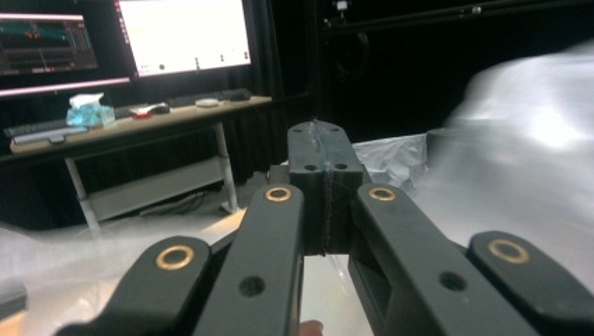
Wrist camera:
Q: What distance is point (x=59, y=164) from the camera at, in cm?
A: Estimated at 131.3 cm.
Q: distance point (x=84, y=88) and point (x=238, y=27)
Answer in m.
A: It comes to 0.775 m.
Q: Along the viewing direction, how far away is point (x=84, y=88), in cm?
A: 129.4 cm, roughly.
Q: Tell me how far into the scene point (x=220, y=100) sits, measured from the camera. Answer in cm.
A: Maybe 145.9 cm.
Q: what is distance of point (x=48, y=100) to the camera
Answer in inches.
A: It's 51.9 in away.
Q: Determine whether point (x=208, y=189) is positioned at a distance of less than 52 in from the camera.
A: No
